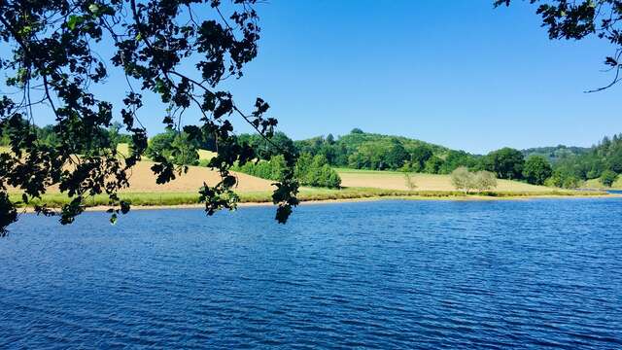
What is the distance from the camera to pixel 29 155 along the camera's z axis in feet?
33.1

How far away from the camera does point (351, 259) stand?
4006cm

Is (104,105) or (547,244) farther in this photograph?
(547,244)

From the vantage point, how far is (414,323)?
23.5m

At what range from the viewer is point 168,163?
25.6 feet

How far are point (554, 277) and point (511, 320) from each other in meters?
11.7

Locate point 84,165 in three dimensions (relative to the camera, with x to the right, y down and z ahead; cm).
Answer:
(-423, -17, 923)

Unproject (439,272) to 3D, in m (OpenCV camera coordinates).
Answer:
(9.06, 6.87, 34.84)

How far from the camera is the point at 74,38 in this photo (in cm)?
880

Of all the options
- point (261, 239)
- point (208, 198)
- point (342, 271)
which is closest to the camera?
point (208, 198)

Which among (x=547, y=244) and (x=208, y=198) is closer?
(x=208, y=198)

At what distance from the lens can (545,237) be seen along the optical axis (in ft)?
181

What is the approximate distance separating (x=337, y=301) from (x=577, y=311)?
12.4 metres

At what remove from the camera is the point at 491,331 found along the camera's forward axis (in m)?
22.6

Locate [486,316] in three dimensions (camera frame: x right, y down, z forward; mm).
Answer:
(8752, 7055, 24703)

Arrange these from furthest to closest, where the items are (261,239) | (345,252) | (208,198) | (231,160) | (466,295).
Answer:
(261,239) → (345,252) → (466,295) → (208,198) → (231,160)

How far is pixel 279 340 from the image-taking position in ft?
69.7

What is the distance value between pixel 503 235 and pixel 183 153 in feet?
181

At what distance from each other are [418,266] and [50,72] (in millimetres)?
31770

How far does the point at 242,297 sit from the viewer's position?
91.8 ft

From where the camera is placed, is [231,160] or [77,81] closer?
[231,160]

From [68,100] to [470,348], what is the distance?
716 inches

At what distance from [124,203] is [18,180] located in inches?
92.0
